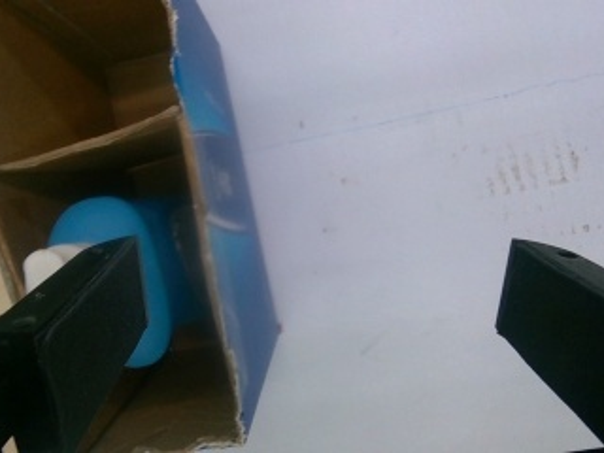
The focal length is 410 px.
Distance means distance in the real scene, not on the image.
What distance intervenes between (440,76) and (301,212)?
5.89 inches

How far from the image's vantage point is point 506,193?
32.3cm

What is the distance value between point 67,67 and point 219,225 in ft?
0.555

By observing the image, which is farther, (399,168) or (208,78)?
(399,168)

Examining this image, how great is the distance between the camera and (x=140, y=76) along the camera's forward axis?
1.057 feet

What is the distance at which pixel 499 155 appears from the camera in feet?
1.053

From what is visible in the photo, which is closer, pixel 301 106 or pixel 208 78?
pixel 208 78

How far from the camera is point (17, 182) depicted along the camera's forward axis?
0.617 feet

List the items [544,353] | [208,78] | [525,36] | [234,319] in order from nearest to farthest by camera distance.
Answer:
[544,353]
[234,319]
[208,78]
[525,36]

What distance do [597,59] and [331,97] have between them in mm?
199

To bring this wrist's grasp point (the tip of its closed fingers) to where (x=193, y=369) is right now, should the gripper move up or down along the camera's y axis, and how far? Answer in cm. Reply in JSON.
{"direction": "down", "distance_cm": 9.3}

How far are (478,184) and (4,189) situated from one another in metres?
0.307

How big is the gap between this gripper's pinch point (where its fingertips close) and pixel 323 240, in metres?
0.213

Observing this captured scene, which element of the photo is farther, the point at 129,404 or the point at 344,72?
the point at 344,72

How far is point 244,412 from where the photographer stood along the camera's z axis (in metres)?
0.179

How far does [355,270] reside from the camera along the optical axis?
1.076ft

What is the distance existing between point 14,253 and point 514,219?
12.91 inches

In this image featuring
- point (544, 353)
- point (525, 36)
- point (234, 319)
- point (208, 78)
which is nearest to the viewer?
point (544, 353)

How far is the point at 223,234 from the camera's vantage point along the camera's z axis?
198 millimetres

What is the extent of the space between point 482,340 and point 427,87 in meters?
0.202

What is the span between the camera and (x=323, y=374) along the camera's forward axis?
334mm

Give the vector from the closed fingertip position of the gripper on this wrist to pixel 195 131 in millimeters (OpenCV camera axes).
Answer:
(-50, -49, 62)

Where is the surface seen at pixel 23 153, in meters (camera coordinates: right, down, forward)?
(-0.141, -0.037, 0.199)

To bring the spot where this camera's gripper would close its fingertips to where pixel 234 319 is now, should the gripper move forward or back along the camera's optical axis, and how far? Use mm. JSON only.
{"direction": "forward", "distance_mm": 74}

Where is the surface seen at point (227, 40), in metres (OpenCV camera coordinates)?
(-0.059, -0.147, 0.321)

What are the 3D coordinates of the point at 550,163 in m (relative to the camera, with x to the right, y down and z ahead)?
(0.188, -0.048, 0.321)

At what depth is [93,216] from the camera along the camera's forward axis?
0.171 meters
